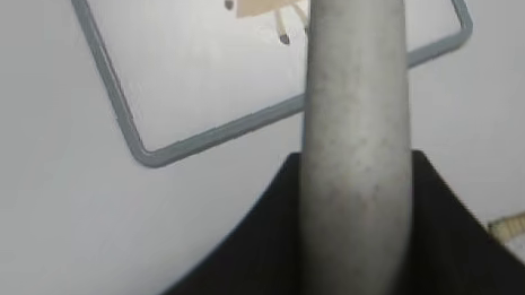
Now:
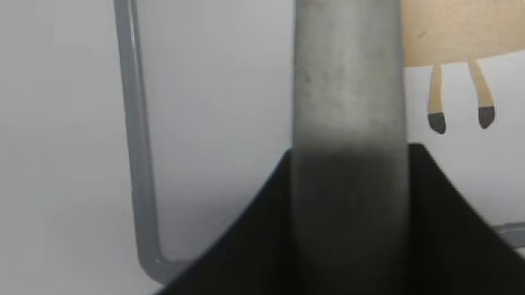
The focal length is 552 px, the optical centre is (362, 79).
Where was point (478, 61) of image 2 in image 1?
[296, 3]
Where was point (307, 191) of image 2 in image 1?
on the gripper
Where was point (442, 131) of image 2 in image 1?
[288, 43]
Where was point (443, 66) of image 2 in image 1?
[280, 9]
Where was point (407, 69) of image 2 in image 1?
[260, 15]
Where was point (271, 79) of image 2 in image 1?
[184, 37]
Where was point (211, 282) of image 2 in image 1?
on the gripper
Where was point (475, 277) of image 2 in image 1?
on the gripper
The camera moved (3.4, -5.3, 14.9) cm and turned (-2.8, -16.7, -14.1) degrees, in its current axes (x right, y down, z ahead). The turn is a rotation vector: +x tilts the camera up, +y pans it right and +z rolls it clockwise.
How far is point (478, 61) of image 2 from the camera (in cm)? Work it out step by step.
In image 1: (296, 3)
Lens distortion: small
Corrected for the turn = (296, 3) rotated by (2.8, 16.7, 14.1) degrees = (481, -20)
Parallax in y = -20 - 61 = -81 px
Pixels from centre = -20 - 79 = -99 px
Depth = (focal length * move down - pixels from centre * move ahead) / parallax = (552 * (-5.3) - (-99) * 14.9) / (-81) = (-2925.6 - (-1475.1)) / (-81) = -1450.5 / (-81) = 17.9 cm
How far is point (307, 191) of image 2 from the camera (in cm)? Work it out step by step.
In image 1: it moves with the camera, so can't triangulate
Estimated depth ≈ 8.1 cm
